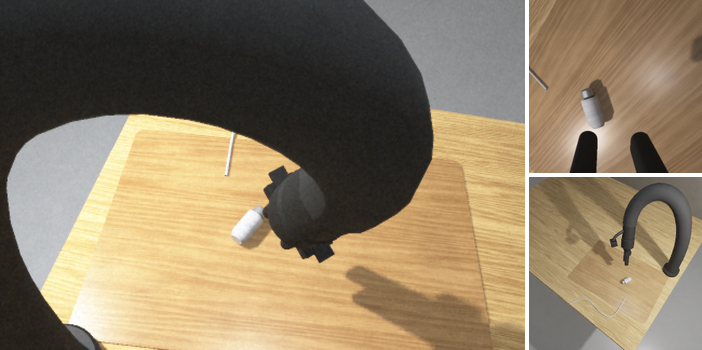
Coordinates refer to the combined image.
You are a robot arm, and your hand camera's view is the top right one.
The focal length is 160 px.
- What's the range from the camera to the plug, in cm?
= 21.1
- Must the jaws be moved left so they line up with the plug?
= Yep.
